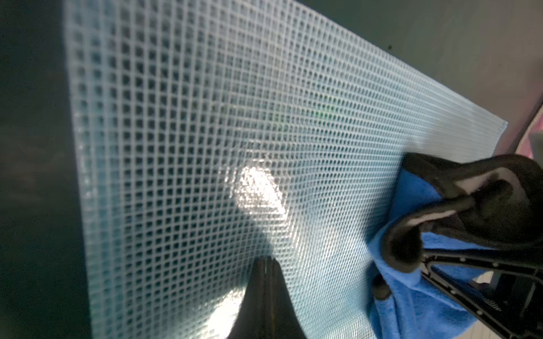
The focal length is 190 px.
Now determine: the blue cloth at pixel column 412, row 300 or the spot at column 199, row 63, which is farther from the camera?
The blue cloth at pixel column 412, row 300
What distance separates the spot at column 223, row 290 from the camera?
0.083 metres
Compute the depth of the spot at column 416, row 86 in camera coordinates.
0.111 metres
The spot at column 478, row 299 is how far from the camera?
0.124 metres
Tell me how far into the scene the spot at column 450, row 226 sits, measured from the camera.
0.117 metres
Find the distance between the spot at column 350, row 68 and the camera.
0.083 metres
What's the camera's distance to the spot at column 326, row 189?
0.097 metres
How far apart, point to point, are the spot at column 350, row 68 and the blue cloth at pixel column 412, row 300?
0.166 metres
